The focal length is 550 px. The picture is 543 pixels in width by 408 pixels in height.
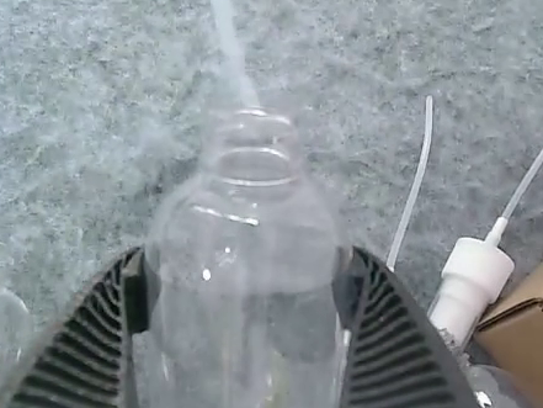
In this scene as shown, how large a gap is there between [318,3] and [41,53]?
139 millimetres

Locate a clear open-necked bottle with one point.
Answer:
(241, 248)

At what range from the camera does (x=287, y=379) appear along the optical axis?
0.15m

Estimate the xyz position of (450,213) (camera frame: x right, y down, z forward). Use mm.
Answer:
(77, 4, 241)

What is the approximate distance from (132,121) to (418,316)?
6.92 inches

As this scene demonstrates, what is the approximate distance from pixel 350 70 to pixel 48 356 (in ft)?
0.69

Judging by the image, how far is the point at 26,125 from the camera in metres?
0.24

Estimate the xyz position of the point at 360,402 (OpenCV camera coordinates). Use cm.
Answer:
(1.4, 3.2, 9.1)

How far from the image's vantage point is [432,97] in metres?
0.27

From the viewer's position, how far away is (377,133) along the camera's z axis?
25.4cm

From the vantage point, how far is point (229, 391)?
147 millimetres

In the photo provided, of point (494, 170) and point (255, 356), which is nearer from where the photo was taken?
point (255, 356)

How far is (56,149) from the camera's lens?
23.9 cm

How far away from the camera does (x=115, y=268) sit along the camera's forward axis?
0.405 ft

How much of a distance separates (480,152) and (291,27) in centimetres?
11.0

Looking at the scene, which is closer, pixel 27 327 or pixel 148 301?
pixel 148 301

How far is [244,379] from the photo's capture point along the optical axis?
0.15 m

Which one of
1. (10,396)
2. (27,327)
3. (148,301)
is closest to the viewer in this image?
(10,396)
